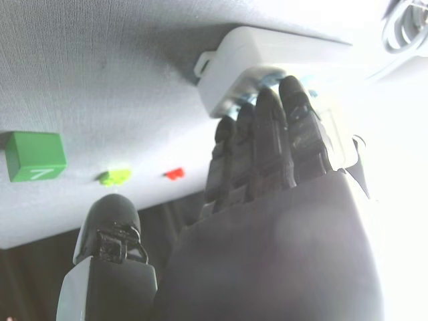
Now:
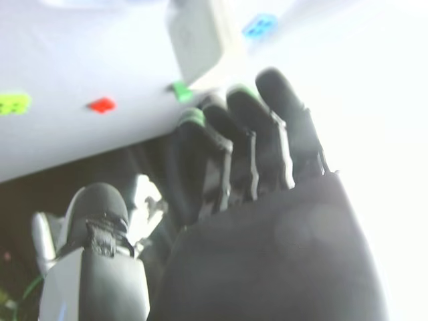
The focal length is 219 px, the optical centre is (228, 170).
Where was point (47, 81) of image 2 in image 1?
[151, 159]
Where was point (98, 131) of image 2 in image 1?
[156, 191]
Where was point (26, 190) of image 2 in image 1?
[70, 244]
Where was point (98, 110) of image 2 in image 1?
[170, 177]
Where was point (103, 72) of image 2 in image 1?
[194, 151]
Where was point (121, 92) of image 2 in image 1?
[195, 163]
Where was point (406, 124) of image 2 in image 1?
out of view
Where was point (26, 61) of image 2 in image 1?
[149, 147]
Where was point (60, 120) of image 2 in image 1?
[136, 186]
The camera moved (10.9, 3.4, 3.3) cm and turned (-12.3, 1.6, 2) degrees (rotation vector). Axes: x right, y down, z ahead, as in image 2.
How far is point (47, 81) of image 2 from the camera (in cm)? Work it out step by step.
Match in image 1: (151, 159)
Lens distortion: small
Without the rotation = (151, 159) rotated by (12.3, -1.6, -2) degrees = (140, 113)
Parallax in x = 140 − 47 = 93 px
Pixels from centre = 140 − 228 = -88 px
Depth = (focal length × move right − pixels from centre × move ahead) / parallax = (219 × 10.9 − (-88) × 3.3) / 93 = (2387.1 − (-290.4)) / 93 = 2677.5 / 93 = 28.8 cm
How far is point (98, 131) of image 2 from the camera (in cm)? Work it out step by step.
Match in image 1: (156, 191)
Lens distortion: small
Without the rotation = (156, 191) rotated by (12.3, -1.6, -2) degrees = (149, 146)
Parallax in x = 149 − 98 = 51 px
Pixels from centre = 149 − 228 = -79 px
Depth = (focal length × move right − pixels from centre × move ahead) / parallax = (219 × 10.9 − (-79) × 3.3) / 51 = (2387.1 − (-260.7)) / 51 = 2647.8 / 51 = 51.9 cm
